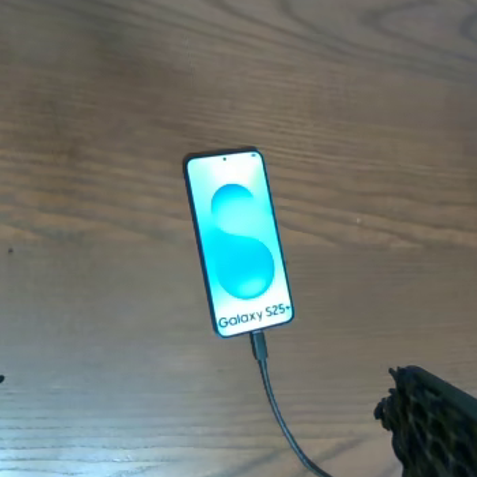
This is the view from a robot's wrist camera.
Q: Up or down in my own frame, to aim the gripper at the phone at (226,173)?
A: You'd move down.
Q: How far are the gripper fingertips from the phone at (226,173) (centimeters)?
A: Around 31.1 cm to the phone at (226,173).
